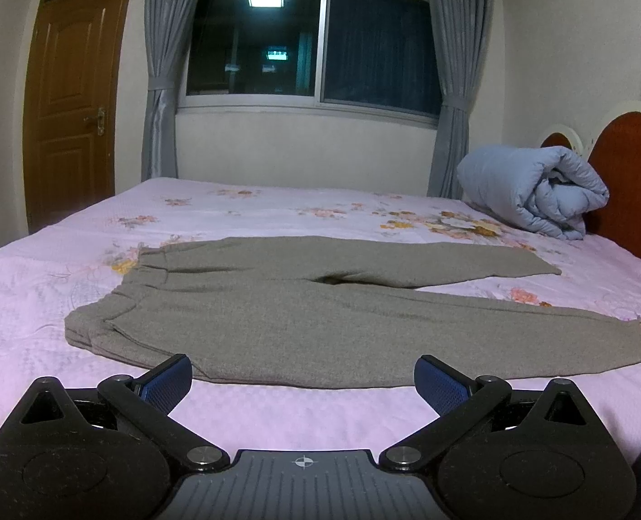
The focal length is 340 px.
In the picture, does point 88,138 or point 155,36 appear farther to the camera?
point 88,138

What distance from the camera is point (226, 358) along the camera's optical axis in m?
0.29

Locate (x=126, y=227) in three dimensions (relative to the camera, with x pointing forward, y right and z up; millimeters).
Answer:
(695, -450, 80)

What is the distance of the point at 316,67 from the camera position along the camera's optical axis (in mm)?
1772

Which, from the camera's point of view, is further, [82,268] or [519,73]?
[519,73]

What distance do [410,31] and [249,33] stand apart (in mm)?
988

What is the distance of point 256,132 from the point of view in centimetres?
180.9

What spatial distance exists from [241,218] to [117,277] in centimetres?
41.2

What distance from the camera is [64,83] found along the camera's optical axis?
4.872ft

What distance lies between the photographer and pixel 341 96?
6.075 feet

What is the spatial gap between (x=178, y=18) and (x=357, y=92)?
1144 mm

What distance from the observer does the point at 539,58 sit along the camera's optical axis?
4.533 ft

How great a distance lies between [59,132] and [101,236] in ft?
5.70

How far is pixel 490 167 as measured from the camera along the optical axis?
117.7 cm

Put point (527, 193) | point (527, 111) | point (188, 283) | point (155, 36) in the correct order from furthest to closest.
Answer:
point (527, 111), point (155, 36), point (527, 193), point (188, 283)

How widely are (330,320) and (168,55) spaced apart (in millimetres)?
1820

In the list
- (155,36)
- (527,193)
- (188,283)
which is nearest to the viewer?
(188,283)

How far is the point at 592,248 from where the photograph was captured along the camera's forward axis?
975 mm

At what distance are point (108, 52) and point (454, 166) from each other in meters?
2.23

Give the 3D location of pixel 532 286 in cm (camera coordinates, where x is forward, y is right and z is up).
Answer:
(53.6, 39.3, -4.4)

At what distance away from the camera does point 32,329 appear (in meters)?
0.28

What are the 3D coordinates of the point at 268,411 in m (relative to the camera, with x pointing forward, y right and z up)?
(0.236, -0.039, -0.114)

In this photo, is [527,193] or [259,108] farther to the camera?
[259,108]
